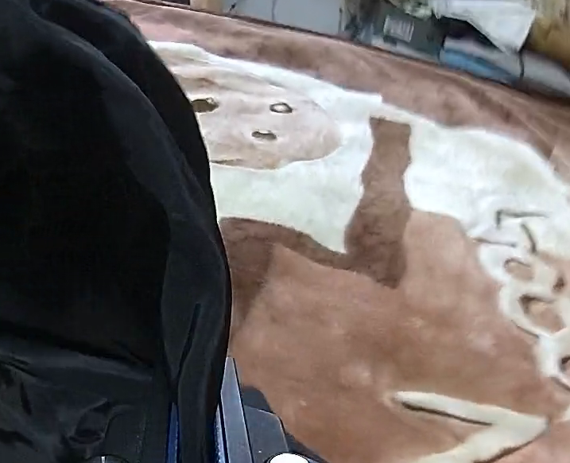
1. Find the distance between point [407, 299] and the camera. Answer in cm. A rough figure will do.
39 cm
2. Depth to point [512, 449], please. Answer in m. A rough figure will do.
0.29 m
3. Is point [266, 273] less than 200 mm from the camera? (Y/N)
N
